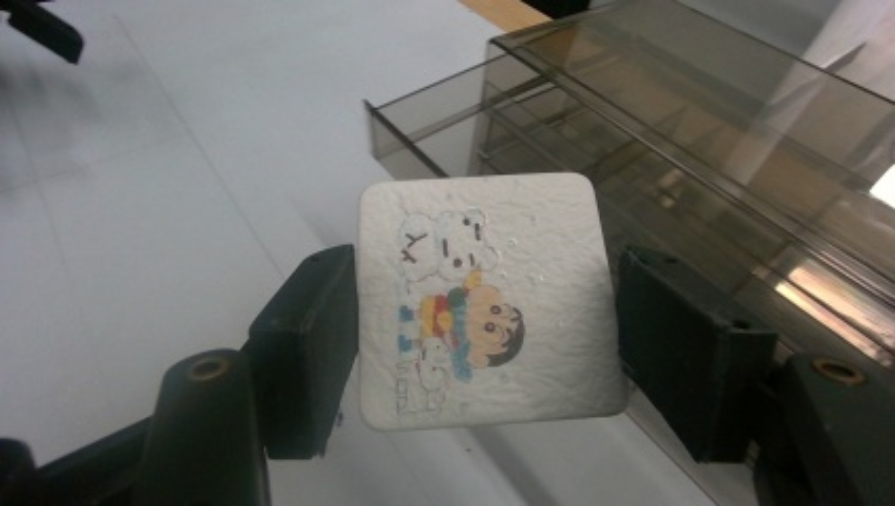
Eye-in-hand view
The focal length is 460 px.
Operator: For a 8.6 centimetres opening, is the square white cartoon-printed coaster at pixel 488,332 narrow enough?
Robot: yes
Operator: Checking: how far is the square white cartoon-printed coaster at pixel 488,332 from my camera right now in cm? A rough figure will do. Digits only.
Robot: 9
